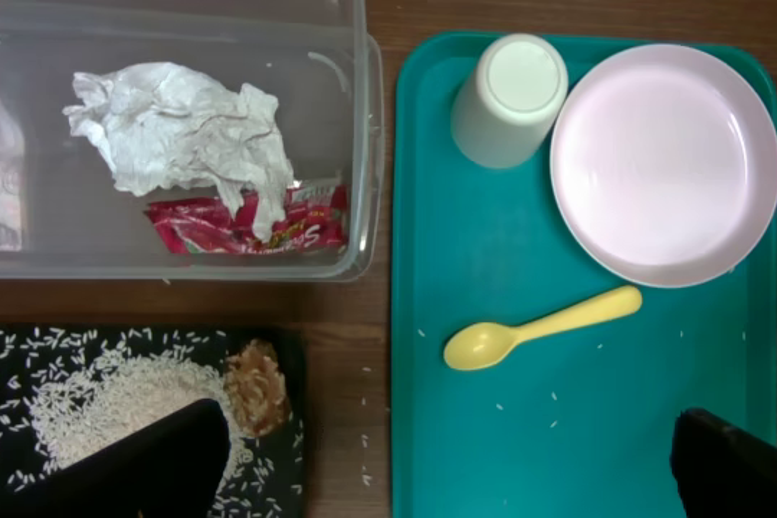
shift to point the gripper at the white cup: right by 1.4 inches, up by 1.6 inches
the yellow spoon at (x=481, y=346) forward offset from fingertips along the approach axis: 8.5 inches
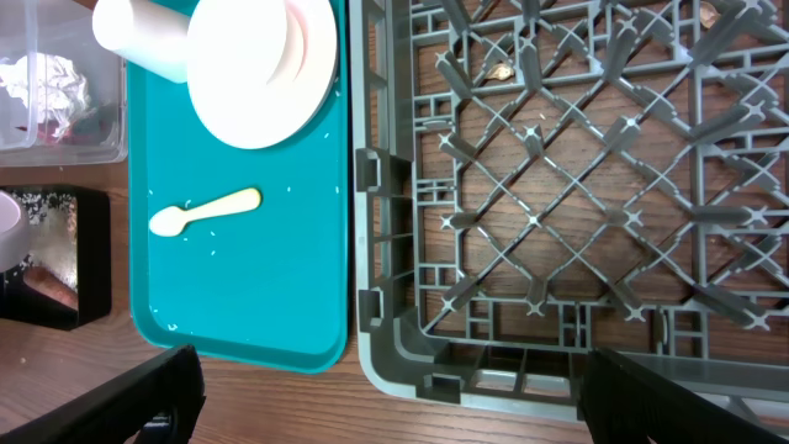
the grey dish rack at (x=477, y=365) forward offset from fingertips along the approach axis: 6.0 inches
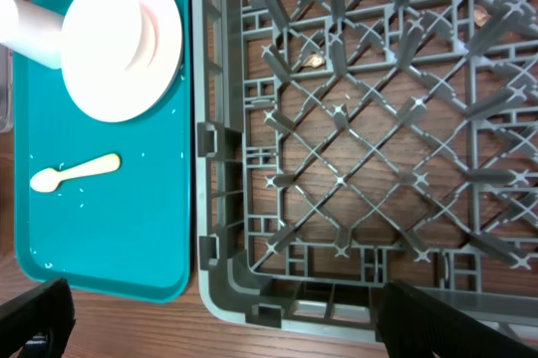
the yellow spoon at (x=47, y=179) forward offset from fingertips along the approach axis: 13.4 inches
